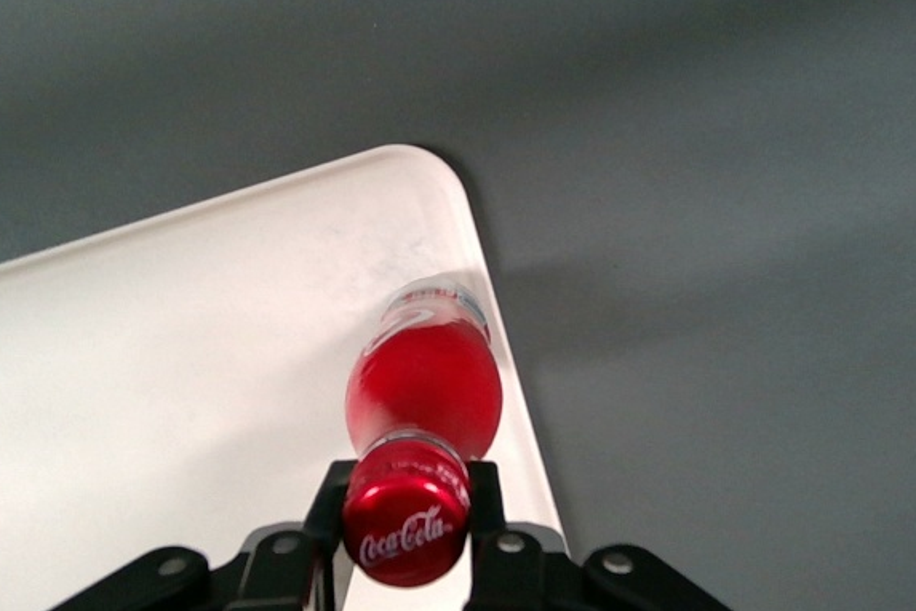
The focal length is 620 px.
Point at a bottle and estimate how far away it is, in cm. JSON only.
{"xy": [424, 397], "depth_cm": 17.3}
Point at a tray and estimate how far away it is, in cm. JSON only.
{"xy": [136, 381], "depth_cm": 32.5}
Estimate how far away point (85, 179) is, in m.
0.308
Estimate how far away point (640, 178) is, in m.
0.302
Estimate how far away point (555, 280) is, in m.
0.311
